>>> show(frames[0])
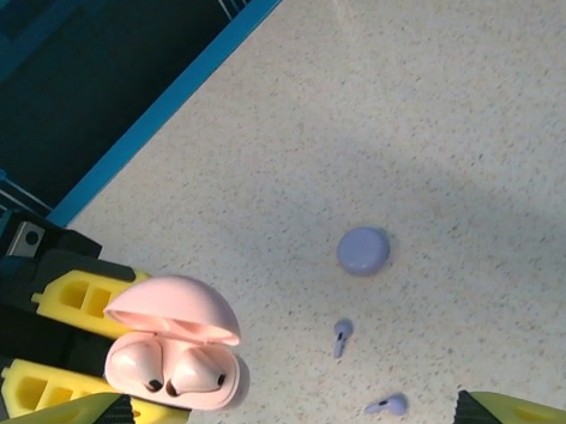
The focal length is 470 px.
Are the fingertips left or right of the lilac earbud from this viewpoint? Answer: left
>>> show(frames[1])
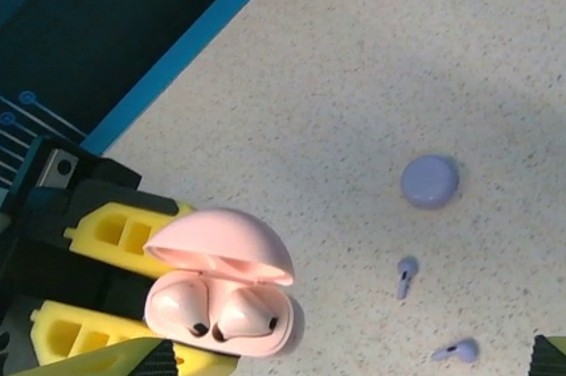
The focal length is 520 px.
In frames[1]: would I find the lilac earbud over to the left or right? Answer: right
